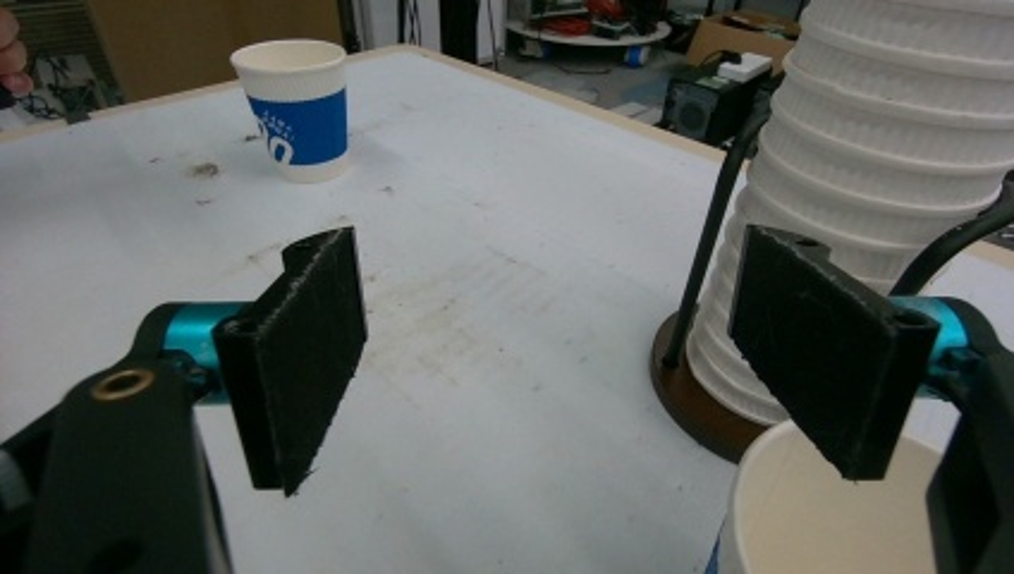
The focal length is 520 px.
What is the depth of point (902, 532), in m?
0.146
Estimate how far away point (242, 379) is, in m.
0.068
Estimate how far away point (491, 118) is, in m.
0.537
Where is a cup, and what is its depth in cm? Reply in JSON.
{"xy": [314, 101], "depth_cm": 38.4}
